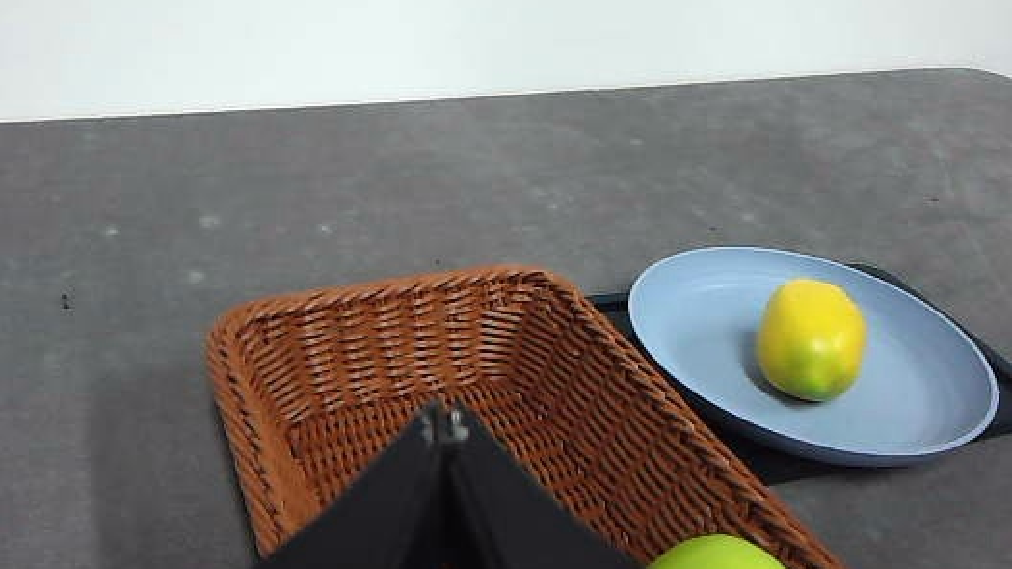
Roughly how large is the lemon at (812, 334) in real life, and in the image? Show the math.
Real size ≈ 6.8 cm
Opposite edges: (797, 395), (826, 283)
Size in the image = √((826 - 797)² + (395 - 283)²) = 116 px
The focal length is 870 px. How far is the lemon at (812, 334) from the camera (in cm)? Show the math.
Depth = focal length × real size / size in the image = 870 × 6.8 / 116 = 51.0 cm
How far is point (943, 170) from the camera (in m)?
0.806
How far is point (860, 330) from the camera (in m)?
0.477
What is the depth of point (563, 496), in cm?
40.5
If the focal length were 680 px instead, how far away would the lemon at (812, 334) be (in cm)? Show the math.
Depth = focal length × real size / size in the image = 680 × 6.8 / 116 = 39.9 cm
